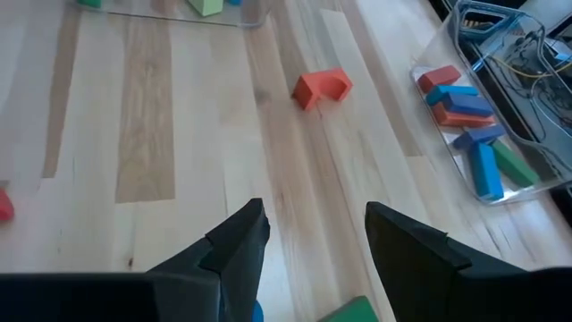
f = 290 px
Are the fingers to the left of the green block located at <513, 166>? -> Yep.
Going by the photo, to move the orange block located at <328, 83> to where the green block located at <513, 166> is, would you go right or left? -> right
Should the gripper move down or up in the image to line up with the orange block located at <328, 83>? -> up
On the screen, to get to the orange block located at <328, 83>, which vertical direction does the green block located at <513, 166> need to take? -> up
